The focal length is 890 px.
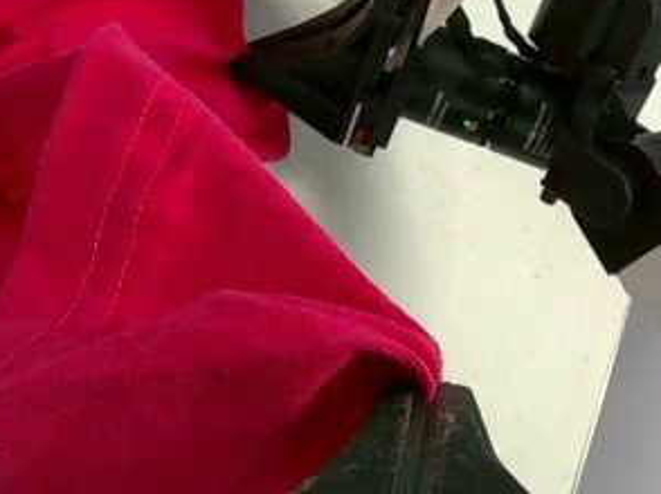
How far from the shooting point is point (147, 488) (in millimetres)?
149

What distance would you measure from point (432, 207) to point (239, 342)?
561 mm

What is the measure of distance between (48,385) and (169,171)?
5.1 centimetres

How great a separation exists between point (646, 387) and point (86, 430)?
91.5cm

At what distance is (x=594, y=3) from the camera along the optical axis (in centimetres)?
44.5

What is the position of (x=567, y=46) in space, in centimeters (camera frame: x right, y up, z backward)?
(12.5, 10.6, -46.0)

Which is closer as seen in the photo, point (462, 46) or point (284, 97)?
point (462, 46)

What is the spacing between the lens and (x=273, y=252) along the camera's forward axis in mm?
176

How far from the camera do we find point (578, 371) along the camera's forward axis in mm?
893

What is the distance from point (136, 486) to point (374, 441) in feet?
0.181

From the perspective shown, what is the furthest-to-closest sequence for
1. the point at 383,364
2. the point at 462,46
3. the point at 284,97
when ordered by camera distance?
the point at 284,97, the point at 462,46, the point at 383,364

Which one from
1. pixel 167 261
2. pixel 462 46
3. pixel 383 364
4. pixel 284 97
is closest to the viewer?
pixel 383 364

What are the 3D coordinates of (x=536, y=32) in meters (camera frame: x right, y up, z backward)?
(0.111, 0.115, -0.470)

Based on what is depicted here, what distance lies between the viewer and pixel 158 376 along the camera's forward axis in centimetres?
14.7

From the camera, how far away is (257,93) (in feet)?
1.760

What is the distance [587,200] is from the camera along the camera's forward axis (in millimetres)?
449

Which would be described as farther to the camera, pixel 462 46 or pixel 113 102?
pixel 462 46

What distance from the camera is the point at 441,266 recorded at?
2.328 ft

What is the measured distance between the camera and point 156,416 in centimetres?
14.8

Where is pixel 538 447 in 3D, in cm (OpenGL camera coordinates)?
(20.5, -19.9, -84.5)

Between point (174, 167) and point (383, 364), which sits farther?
point (174, 167)

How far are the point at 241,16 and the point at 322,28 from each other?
60 mm

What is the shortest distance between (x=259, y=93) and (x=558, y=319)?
0.442m
